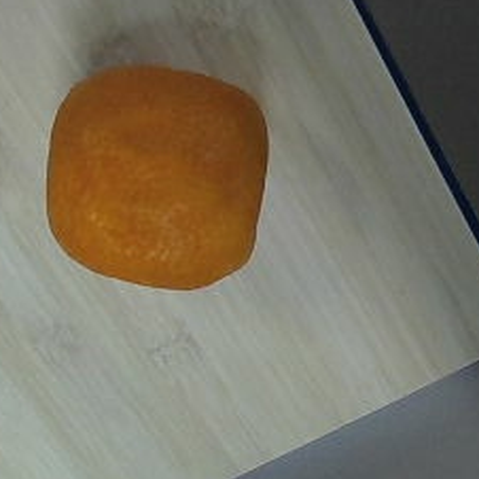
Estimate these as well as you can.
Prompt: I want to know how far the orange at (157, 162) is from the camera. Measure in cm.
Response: 25.8 centimetres

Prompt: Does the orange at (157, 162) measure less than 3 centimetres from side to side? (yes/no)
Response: no

